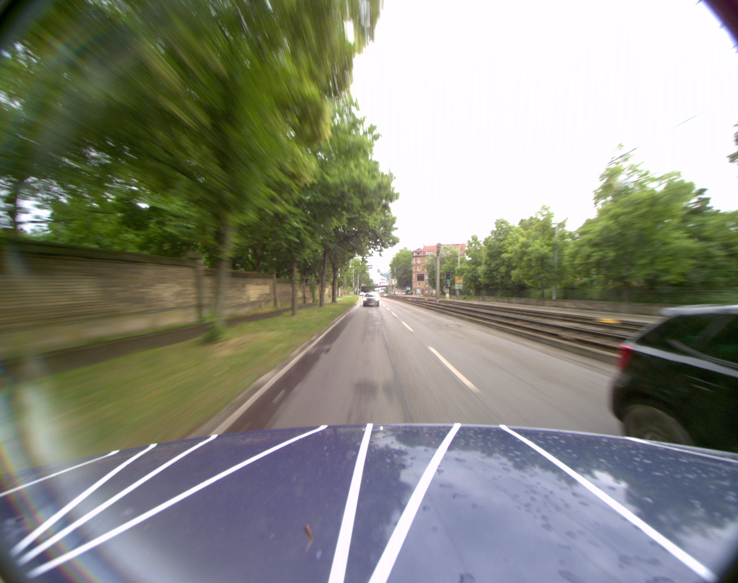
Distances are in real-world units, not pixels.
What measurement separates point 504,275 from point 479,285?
20274 millimetres

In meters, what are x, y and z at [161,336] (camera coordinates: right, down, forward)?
(-6.99, 1.41, 8.69)

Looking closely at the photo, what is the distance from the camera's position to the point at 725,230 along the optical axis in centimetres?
1560

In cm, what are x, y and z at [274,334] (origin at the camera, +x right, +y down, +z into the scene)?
(-322, 137, 874)

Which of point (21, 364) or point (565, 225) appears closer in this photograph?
point (21, 364)

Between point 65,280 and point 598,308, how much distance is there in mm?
30250

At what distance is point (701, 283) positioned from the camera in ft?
76.1

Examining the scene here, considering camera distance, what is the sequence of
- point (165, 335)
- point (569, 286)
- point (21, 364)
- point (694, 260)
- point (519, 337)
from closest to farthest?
point (21, 364) → point (519, 337) → point (165, 335) → point (694, 260) → point (569, 286)

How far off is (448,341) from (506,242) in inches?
1399

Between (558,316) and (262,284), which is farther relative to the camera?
(262,284)

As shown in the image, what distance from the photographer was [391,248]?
2266 cm

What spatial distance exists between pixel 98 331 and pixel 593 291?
41.9m

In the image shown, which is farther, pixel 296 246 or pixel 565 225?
pixel 565 225

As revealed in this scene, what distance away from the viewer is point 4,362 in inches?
207

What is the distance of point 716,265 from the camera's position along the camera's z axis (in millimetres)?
18170

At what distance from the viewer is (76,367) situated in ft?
17.6

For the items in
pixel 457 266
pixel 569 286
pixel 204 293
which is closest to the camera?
pixel 204 293

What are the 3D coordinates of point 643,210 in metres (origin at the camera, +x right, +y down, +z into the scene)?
(18.90, -5.80, 17.96)

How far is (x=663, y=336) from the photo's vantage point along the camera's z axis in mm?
2180

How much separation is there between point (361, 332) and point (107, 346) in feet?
25.0

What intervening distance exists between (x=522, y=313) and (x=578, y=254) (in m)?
9.64

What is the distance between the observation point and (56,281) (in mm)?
6194

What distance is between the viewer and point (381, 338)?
919cm
